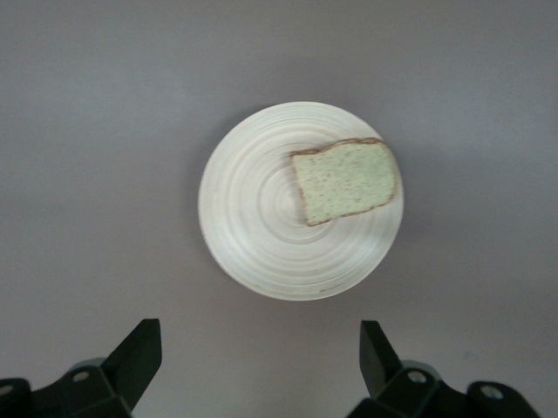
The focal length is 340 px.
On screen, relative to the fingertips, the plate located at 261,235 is higher.
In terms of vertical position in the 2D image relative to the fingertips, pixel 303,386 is further down.
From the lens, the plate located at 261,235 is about 0.54 m away.
